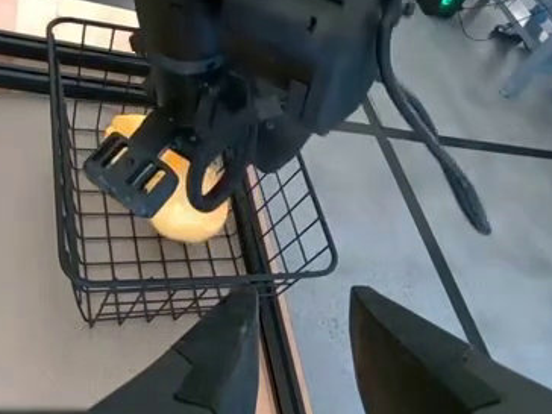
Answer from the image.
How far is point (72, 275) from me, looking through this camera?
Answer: Around 0.347 m
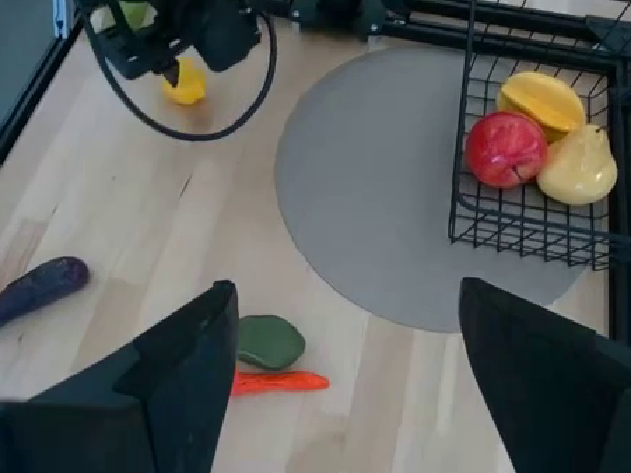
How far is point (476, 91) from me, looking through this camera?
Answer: Around 0.587 m
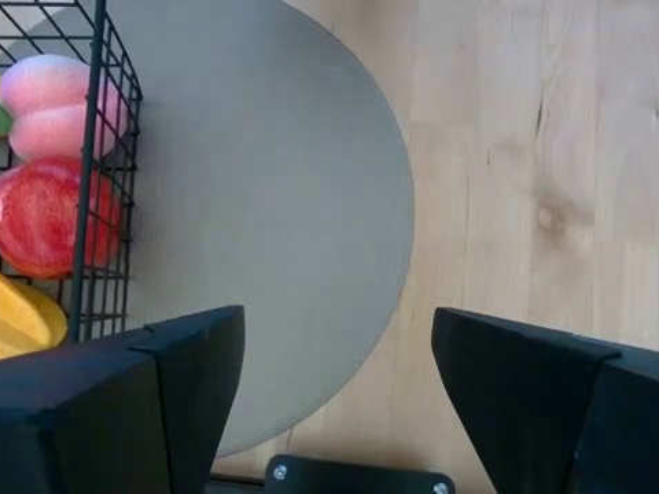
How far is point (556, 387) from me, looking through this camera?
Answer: Around 0.067 m
